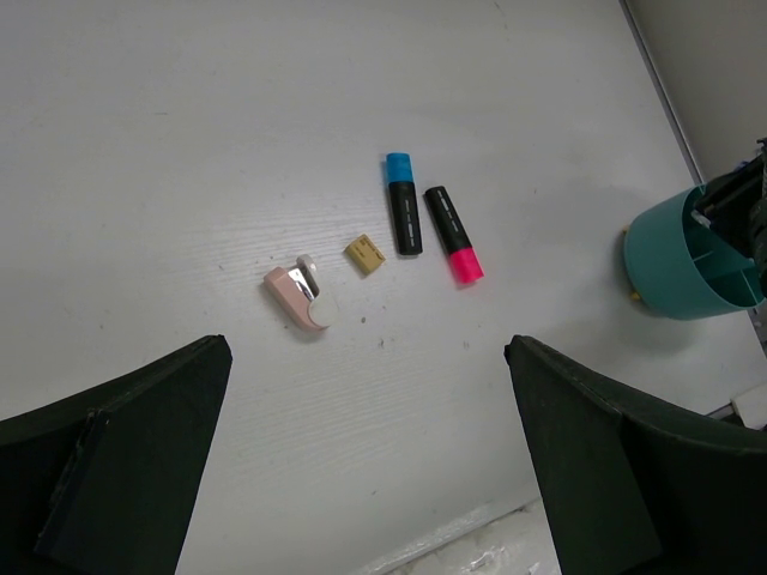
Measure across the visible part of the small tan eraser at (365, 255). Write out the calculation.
Physical size ≈ 3.1 cm
Edge pixels: (354, 241), (375, 267)
Apparent size = sqrt((375 - 354)^2 + (267 - 241)^2) = 33 px
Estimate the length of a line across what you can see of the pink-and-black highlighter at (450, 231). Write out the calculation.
Physical size ≈ 10.5 cm
Edge pixels: (431, 188), (472, 281)
Apparent size = sqrt((472 - 431)^2 + (281 - 188)^2) = 102 px
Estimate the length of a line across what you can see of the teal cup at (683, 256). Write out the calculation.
Physical size ≈ 13.8 cm
Edge pixels: (658, 204), (713, 315)
Apparent size = sqrt((713 - 658)^2 + (315 - 204)^2) = 124 px
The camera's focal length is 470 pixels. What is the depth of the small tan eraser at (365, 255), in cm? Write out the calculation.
Distance from the camera = focal length * physical size / apparent size = 470 * 3.1 / 33 = 44.2 cm
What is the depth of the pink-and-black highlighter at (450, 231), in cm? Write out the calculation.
Distance from the camera = focal length * physical size / apparent size = 470 * 10.5 / 102 = 48.4 cm
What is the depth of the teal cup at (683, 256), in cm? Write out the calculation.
Distance from the camera = focal length * physical size / apparent size = 470 * 13.8 / 124 = 52.3 cm
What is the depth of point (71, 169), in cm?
36.4
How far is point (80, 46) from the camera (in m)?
0.39
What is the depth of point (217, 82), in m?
0.43
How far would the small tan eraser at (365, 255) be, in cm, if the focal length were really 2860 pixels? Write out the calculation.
Distance from the camera = focal length * physical size / apparent size = 2860 * 3.1 / 33 = 268.7 cm
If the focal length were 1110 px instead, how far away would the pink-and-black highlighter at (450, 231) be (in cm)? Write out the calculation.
Distance from the camera = focal length * physical size / apparent size = 1110 * 10.5 / 102 = 114.3 cm
